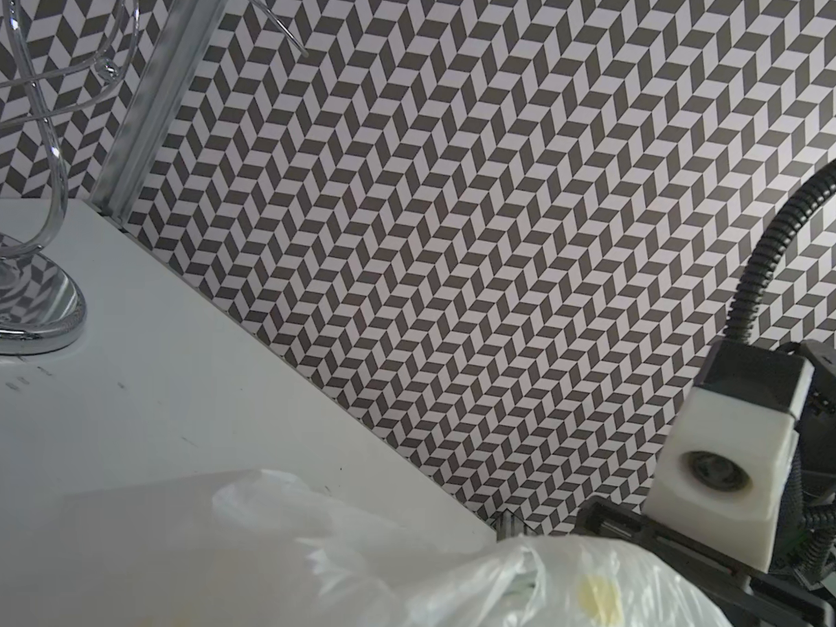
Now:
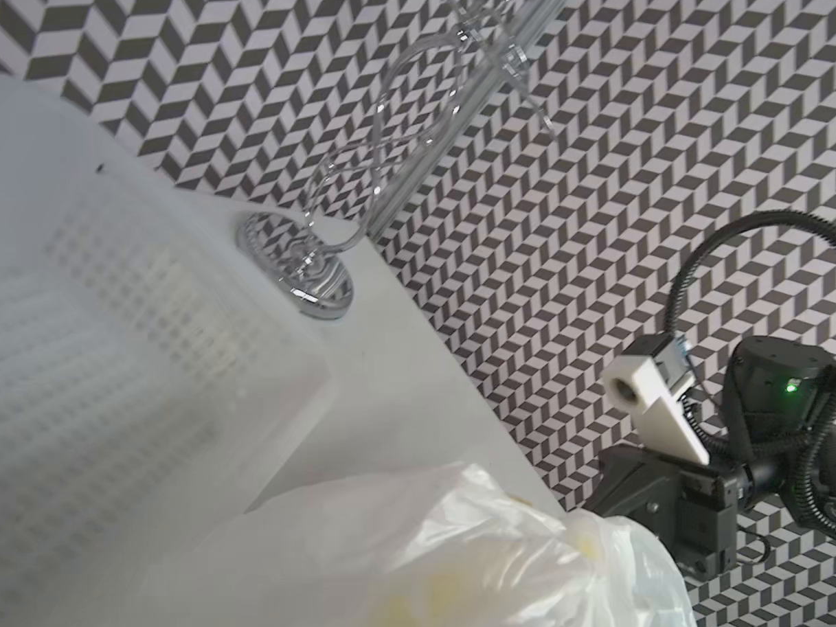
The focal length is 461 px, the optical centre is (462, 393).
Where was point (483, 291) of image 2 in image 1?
[287, 260]
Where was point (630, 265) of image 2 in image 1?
[443, 201]
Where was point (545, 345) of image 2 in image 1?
[374, 308]
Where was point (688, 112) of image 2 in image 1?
[468, 9]
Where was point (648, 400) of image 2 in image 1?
moved
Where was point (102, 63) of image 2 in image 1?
out of view
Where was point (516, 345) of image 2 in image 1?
[341, 315]
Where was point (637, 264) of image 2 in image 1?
[451, 198]
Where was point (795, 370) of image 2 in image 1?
moved
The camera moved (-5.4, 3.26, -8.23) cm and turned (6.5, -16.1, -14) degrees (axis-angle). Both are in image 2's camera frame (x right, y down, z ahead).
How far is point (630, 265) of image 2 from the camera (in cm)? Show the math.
In image 1: (443, 201)
Lens distortion: small, but non-square pixels can throw off triangulation
Estimated depth ≈ 68.8 cm
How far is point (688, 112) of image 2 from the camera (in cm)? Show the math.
In image 1: (468, 9)
Lens distortion: small, but non-square pixels can throw off triangulation
Estimated depth ≈ 61.9 cm
